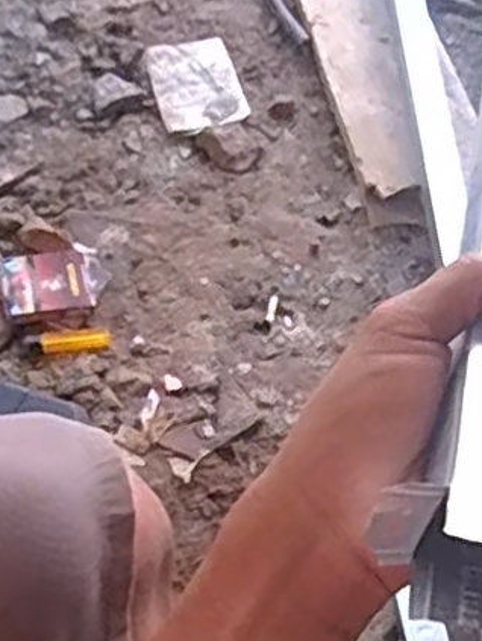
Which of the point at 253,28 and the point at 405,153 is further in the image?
the point at 253,28

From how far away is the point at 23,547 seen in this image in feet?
0.98

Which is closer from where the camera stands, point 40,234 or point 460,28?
point 40,234

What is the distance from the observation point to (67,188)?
1035 mm

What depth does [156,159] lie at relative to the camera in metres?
1.07

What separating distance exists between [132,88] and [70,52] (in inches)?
4.43

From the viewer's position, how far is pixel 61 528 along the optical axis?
303 millimetres

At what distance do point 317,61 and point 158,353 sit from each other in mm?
472

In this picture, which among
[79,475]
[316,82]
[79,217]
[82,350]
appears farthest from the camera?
[316,82]

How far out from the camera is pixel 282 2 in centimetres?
121.4

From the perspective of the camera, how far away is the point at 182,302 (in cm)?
94.5

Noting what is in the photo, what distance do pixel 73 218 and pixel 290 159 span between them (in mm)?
258

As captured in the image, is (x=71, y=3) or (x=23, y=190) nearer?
(x=23, y=190)

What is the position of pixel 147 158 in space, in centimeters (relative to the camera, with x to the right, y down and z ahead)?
(-10.6, -18.5, 107.2)

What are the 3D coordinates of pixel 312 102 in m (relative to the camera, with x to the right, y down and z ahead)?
(0.089, -0.265, 1.126)

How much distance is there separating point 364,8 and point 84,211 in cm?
47.0

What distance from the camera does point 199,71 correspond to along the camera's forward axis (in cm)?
113.5

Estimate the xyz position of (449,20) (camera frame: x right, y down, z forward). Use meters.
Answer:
(0.288, -0.411, 1.261)

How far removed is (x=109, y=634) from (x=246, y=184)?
0.77m

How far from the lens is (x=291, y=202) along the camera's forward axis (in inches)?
40.46

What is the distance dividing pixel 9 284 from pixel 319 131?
0.42m

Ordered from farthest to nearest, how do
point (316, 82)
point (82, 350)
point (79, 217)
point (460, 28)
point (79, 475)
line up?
1. point (460, 28)
2. point (316, 82)
3. point (79, 217)
4. point (82, 350)
5. point (79, 475)

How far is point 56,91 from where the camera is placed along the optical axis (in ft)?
3.74
